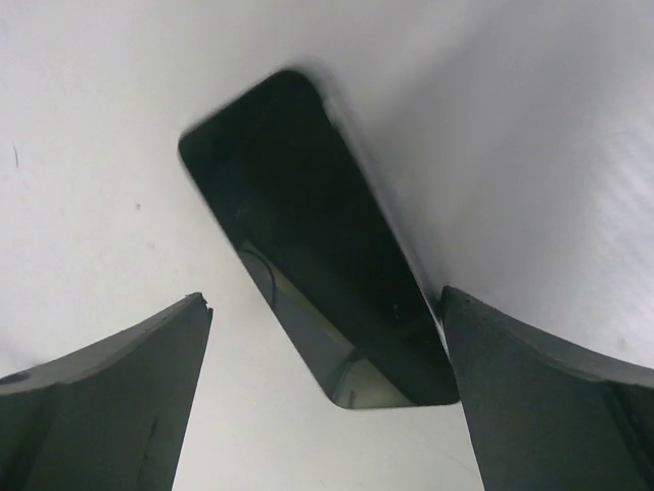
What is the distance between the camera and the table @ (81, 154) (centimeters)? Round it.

19

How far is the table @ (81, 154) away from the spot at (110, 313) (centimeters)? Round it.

10

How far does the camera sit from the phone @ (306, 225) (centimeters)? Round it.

15

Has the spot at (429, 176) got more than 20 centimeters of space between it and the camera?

Nope

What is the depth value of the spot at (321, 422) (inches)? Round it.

8

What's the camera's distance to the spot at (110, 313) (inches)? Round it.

10

